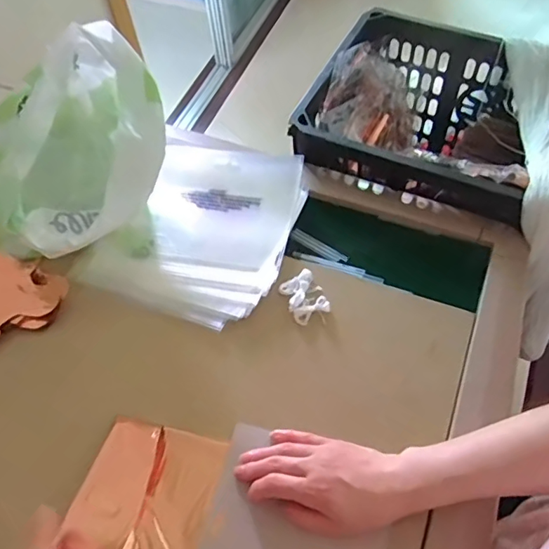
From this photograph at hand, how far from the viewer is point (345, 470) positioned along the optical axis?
1.397 ft

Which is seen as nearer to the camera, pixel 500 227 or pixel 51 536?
pixel 51 536

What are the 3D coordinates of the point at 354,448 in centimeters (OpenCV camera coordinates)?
(7.5, 16.2, 45.2)

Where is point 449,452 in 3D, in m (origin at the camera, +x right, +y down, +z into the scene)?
(0.152, 0.154, 0.416)

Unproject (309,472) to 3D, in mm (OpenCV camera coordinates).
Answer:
(32, 173, 427)

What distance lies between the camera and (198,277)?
23.00 inches

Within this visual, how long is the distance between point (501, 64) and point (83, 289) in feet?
2.22

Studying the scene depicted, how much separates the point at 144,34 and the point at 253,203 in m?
1.96

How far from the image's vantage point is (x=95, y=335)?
56.4 centimetres

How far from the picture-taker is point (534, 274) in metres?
0.63

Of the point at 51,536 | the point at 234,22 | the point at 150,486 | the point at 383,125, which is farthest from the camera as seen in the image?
the point at 234,22

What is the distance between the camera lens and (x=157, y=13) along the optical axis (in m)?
2.22

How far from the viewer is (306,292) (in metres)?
0.57

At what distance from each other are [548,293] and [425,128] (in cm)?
40.9

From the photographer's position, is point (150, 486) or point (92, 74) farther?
point (92, 74)

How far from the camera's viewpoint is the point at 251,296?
0.56 metres

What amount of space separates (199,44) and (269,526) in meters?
2.10

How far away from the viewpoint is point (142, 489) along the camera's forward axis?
450mm

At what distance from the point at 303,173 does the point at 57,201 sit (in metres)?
0.31

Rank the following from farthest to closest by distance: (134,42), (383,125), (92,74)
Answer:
(134,42), (383,125), (92,74)

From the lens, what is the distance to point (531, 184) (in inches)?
23.09

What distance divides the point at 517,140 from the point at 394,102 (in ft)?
0.68
